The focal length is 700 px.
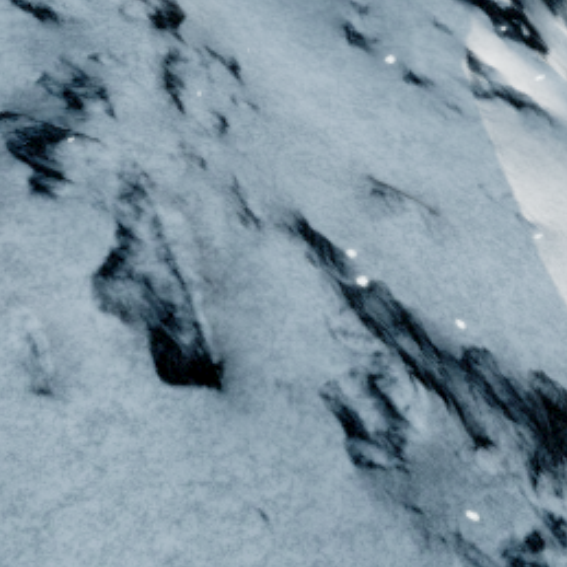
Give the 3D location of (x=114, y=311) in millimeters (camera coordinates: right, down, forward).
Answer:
(-904, 138, 3713)

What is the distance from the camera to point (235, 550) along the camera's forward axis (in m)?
3.46

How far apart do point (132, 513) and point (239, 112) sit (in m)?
3.35

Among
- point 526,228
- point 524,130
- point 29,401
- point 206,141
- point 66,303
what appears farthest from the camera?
point 524,130

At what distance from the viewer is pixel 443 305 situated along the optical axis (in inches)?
218

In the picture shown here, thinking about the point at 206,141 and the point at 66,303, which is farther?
the point at 206,141

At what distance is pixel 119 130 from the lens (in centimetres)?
451

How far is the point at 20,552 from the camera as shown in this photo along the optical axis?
295 cm

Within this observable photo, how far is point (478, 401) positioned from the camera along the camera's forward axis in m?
4.85

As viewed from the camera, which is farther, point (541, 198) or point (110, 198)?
point (541, 198)

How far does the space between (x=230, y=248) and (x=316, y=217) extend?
1.10m

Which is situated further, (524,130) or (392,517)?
(524,130)

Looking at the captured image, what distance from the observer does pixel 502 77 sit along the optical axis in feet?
28.6

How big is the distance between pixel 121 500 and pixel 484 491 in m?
2.08

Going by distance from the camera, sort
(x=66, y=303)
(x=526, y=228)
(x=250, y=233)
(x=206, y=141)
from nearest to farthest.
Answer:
1. (x=66, y=303)
2. (x=250, y=233)
3. (x=206, y=141)
4. (x=526, y=228)

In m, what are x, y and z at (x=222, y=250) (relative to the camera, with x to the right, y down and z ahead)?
(-0.39, -0.22, 4.36)

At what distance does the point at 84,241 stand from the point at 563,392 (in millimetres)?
3647

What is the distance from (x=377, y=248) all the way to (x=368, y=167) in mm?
1110

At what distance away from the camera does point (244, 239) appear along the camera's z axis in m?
4.56

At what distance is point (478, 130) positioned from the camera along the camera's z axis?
25.6 ft

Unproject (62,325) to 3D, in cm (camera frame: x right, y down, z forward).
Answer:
(-113, 20, 351)

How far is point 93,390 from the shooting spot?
135 inches

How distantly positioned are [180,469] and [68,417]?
59 cm
